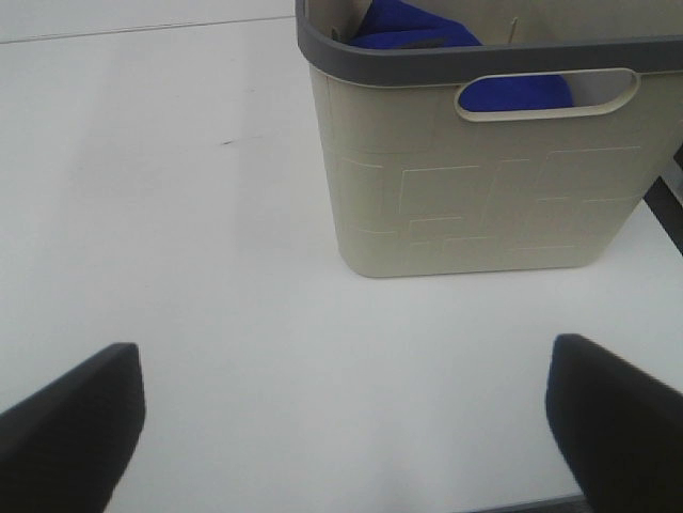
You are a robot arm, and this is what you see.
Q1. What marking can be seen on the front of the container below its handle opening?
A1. It has a molded pattern of thin lines forming overlapping rectangles.

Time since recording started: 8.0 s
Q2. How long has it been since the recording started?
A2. 8.0 s

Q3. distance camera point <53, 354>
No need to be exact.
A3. That's 0.39 m.

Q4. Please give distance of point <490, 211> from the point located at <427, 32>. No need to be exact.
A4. That's roughly 0.30 m.

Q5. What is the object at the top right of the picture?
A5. A beige plastic bin

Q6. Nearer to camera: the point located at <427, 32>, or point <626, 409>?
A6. Going with point <626, 409>.

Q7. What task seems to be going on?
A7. Possibly reaching for items in a container

